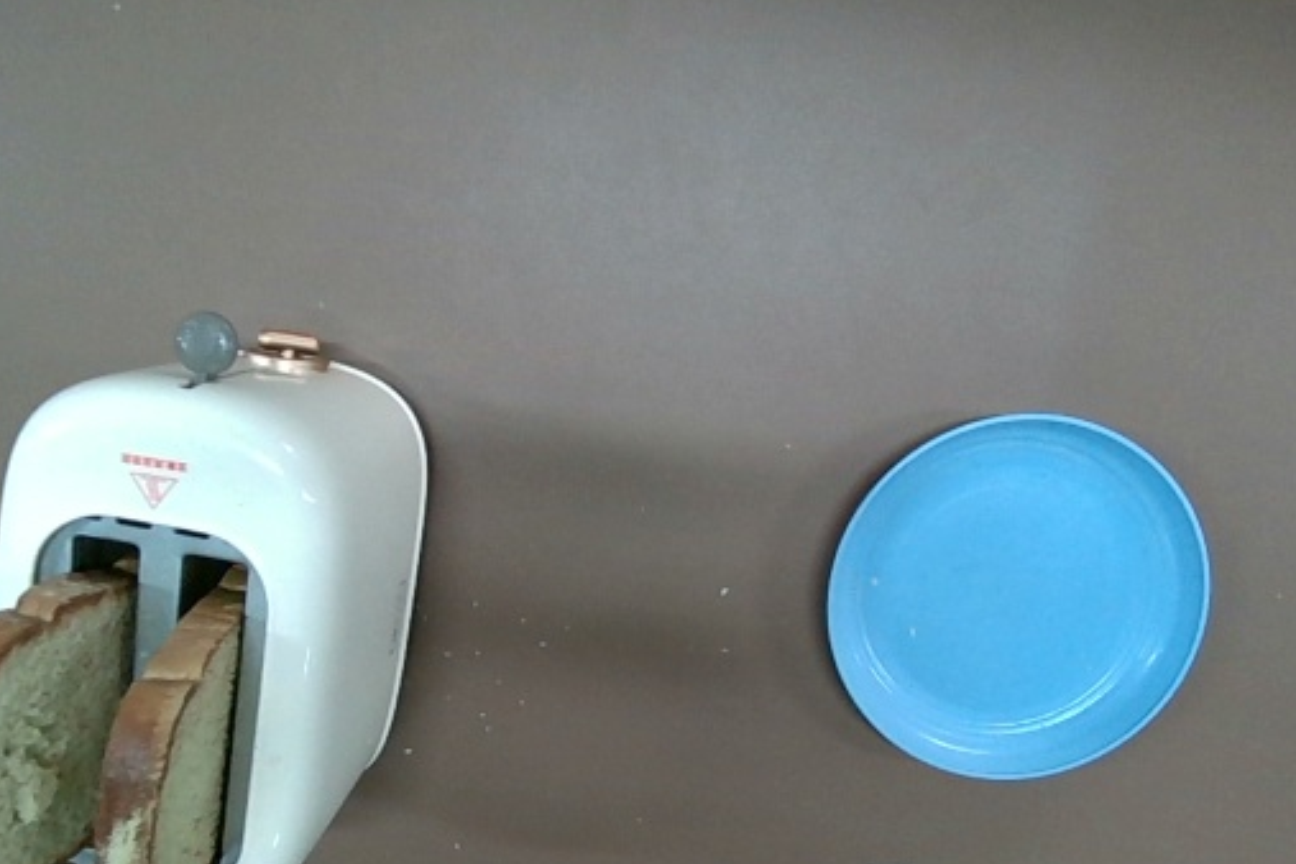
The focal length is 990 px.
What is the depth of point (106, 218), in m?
0.497
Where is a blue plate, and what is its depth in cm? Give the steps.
Location: (1021, 578)
Endpoints: (829, 596), (1207, 596)
Apparent size = 1207 - 829 = 378 px
True size: about 19.7 cm
Distance = focal length * true size / apparent size = 990 * 19.7 / 378 = 51.6 cm
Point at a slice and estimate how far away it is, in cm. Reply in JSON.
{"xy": [21, 701], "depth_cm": 32.8}
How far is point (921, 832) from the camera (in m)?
0.564
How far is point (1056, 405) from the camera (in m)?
0.517
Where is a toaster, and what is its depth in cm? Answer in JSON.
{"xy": [264, 458], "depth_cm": 36.0}
